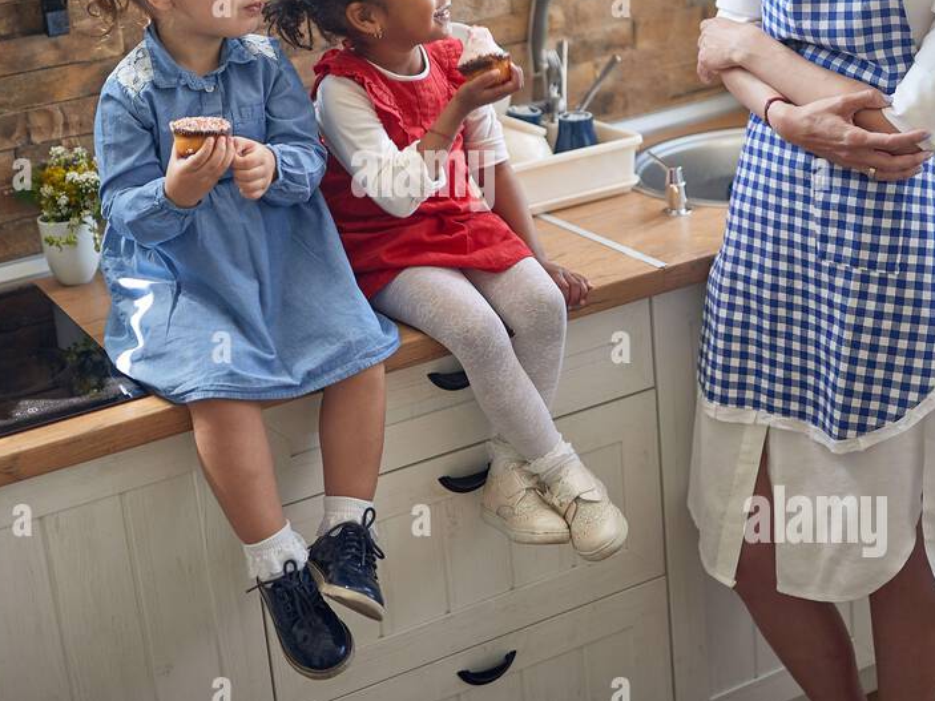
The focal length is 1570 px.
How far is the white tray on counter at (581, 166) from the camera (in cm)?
239.1
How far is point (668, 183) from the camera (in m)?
2.330
